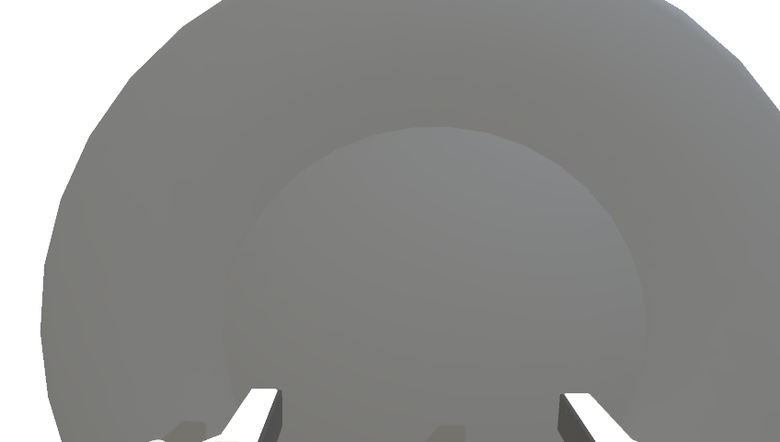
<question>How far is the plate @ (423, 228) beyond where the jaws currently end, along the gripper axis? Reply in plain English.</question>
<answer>The axial distance from the jaws to the plate @ (423, 228) is 49 millimeters.</answer>
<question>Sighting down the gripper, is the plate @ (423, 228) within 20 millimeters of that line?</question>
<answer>No</answer>
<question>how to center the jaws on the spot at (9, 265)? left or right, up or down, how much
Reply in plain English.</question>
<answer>To point right at the spot at (9, 265), I need to shift 146 millimeters left and 26 millimeters up.</answer>
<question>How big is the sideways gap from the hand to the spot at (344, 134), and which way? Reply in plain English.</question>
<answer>Compared with the fingertips, the spot at (344, 134) sits off to the side by 23 millimeters left.</answer>
